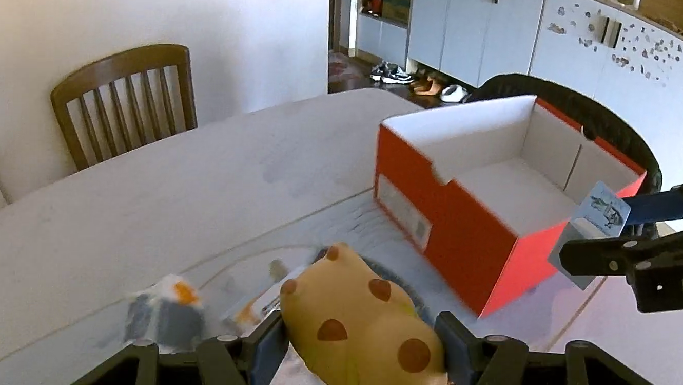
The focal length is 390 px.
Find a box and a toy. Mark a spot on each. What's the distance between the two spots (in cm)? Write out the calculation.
Box: at (484, 184), depth ~ 51.8 cm
Toy: at (355, 328), depth ~ 12.6 cm
Gap in the image plane ~ 19.7 cm
Depth gap = 51.8 - 12.6 = 39.2 cm
Straight-line distance = sqrt(gap in the image plane**2 + depth gap**2) = sqrt(19.7**2 + 39.2**2) = 43.9 cm
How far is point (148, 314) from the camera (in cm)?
27.6
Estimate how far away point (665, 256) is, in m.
0.115
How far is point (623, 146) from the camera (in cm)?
65.8
